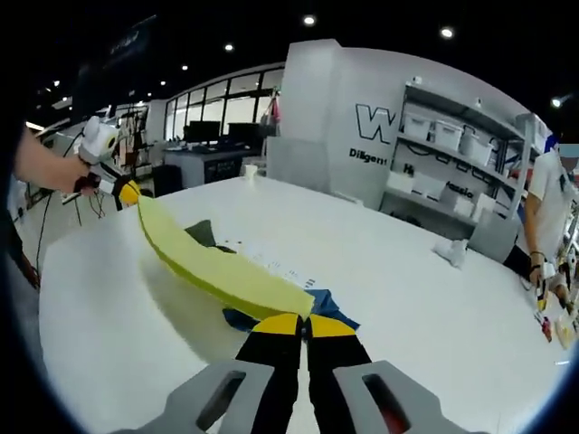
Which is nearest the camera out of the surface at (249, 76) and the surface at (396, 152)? the surface at (396, 152)
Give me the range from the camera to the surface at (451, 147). 1.22m
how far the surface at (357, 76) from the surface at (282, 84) 1.05m
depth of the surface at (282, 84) 2.16m
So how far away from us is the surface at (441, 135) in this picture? 1.25m
